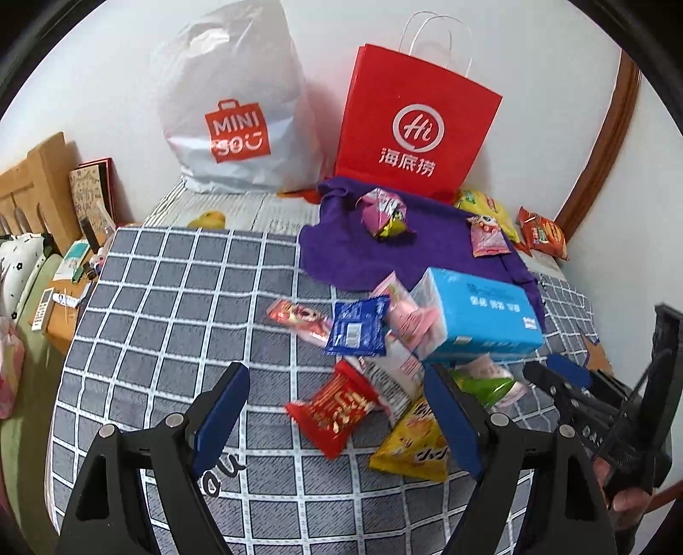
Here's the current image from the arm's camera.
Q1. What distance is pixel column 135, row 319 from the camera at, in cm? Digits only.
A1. 21.1

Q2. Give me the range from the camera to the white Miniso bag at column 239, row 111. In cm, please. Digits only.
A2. 27.2

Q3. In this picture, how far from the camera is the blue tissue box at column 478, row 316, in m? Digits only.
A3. 0.233

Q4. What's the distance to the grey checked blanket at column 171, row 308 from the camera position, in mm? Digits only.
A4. 233

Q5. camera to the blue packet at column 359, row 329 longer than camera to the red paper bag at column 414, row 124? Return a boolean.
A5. false

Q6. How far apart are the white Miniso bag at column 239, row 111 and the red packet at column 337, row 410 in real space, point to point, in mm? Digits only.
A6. 372

